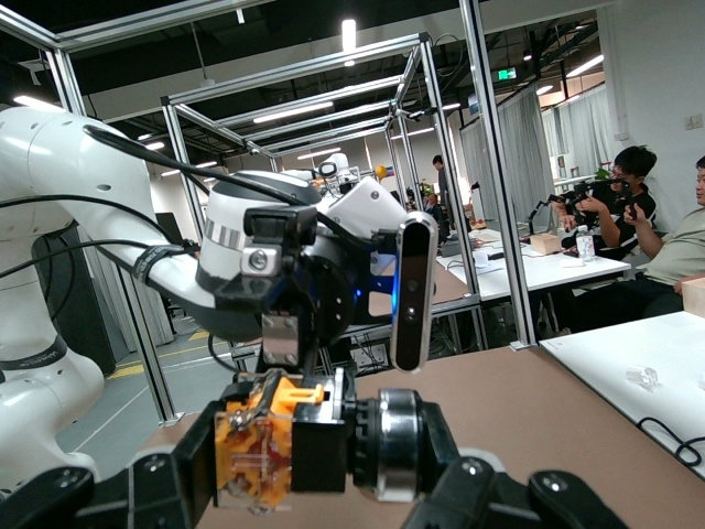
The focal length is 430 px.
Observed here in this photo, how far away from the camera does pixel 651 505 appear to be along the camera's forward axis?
24.73 inches

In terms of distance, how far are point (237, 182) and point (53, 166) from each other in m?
0.230

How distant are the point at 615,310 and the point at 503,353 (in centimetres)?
124.4

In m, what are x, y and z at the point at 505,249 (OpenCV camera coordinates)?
(0.451, -0.050, 1.284)

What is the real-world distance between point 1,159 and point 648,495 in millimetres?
943

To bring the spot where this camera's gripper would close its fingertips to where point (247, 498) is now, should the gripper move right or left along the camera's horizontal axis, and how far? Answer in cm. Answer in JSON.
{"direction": "left", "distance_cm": 2.5}

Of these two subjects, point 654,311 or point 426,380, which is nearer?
point 426,380

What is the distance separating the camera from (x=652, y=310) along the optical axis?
1925mm

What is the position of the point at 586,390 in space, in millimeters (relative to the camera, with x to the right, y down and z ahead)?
(524, 282, 959)

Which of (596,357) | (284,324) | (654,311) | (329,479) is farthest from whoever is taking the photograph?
(654,311)

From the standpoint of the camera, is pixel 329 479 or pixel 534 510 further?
pixel 329 479

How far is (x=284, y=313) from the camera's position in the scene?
10.78 inches

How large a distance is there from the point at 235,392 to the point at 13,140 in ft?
1.378

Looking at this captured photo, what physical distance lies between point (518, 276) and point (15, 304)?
1.199m

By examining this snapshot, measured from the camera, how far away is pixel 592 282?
6.661 ft

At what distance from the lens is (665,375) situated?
3.113ft

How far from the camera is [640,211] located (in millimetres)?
2458

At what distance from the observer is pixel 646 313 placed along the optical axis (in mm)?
1974

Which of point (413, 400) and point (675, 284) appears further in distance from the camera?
point (675, 284)

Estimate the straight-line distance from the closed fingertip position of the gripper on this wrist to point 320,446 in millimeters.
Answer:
24

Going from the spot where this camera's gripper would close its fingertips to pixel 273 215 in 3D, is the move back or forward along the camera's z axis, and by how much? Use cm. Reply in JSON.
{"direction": "forward", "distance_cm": 7.7}

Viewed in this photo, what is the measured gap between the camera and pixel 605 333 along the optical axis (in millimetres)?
1227

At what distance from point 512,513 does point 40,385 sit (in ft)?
2.806

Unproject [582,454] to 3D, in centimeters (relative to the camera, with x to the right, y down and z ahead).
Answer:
(41.2, 34.2, 76.7)

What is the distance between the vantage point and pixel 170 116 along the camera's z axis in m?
1.747

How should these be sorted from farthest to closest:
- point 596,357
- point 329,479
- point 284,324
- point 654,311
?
1. point 654,311
2. point 596,357
3. point 284,324
4. point 329,479

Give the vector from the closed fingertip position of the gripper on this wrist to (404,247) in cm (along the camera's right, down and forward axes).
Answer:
(4.1, -7.1, 9.4)
